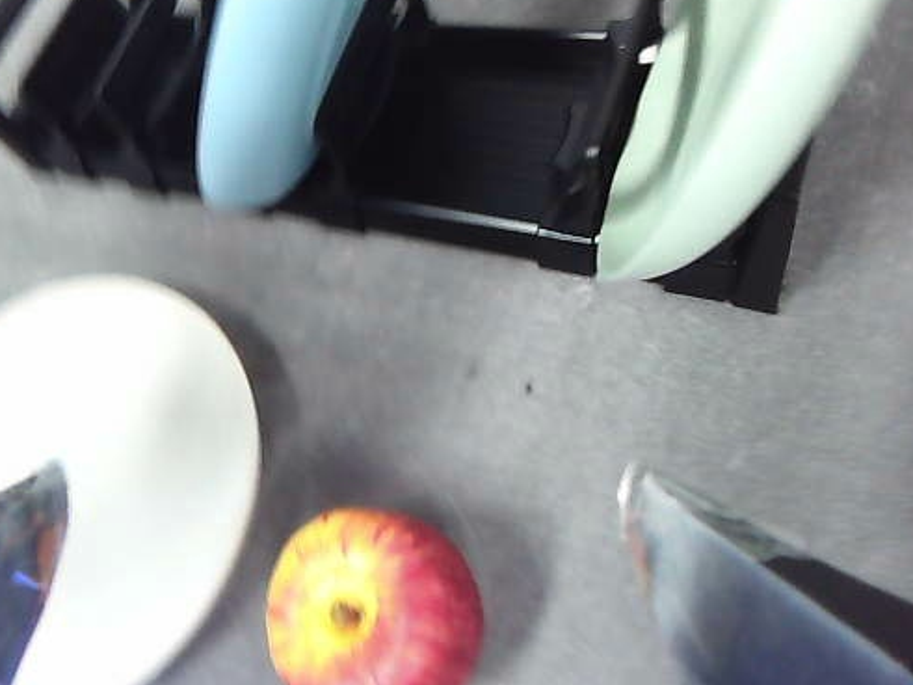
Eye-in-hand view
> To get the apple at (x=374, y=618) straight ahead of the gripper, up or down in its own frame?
down
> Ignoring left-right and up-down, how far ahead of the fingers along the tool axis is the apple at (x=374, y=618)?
around 9.4 centimeters
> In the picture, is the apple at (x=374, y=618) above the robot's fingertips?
no
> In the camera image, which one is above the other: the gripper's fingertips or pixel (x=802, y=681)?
the gripper's fingertips
